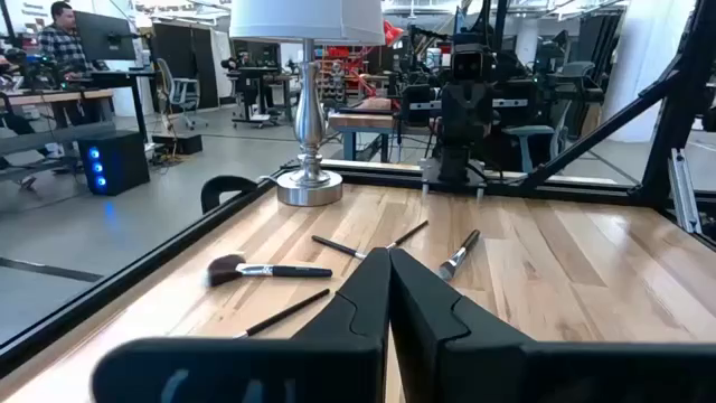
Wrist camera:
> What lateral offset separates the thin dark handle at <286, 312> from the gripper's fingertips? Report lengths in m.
0.081m left
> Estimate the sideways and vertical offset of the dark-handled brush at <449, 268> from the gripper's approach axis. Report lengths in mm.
90mm right, 154mm down
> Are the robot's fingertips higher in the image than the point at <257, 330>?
Yes
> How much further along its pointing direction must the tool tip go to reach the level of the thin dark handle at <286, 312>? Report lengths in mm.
191mm
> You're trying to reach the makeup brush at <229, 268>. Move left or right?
Left
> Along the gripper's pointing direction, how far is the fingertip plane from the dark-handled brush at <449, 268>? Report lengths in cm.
26.7cm
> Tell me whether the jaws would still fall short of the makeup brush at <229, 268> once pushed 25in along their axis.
No
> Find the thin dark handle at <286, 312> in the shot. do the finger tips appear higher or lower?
Higher
